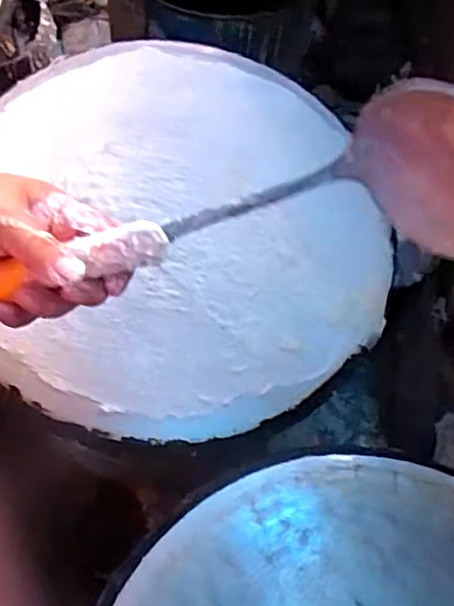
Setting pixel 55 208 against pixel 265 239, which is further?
pixel 265 239

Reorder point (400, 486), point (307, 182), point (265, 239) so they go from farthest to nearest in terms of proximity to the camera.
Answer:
point (265, 239)
point (400, 486)
point (307, 182)

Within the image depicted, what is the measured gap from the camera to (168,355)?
18.69 inches

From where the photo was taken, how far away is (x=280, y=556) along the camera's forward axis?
432 mm

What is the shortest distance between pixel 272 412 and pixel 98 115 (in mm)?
301

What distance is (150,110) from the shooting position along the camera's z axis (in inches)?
22.09

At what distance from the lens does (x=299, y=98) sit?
1.897 feet

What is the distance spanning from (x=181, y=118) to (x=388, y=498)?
356mm

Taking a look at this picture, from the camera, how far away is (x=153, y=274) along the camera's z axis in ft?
1.610

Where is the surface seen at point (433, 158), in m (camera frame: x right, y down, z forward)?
(0.105, -0.074, 0.327)

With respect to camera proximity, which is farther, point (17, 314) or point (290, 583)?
point (290, 583)

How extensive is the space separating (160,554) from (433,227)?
0.274 meters

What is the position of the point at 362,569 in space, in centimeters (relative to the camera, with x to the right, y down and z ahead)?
(9.0, 17.8, 43.1)

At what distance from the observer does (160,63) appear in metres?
0.589

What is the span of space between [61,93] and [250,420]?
0.337m

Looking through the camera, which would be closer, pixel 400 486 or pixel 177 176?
pixel 400 486

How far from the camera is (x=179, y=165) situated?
21.00 inches

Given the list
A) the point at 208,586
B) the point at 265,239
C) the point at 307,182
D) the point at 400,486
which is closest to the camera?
the point at 307,182

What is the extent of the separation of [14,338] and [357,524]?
28.1 cm

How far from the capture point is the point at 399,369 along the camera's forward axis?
0.967 m

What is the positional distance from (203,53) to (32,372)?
13.70 inches

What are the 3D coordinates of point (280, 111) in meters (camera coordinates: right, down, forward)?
(0.047, -0.171, 0.563)

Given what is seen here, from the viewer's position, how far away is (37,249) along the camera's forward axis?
12.61 inches
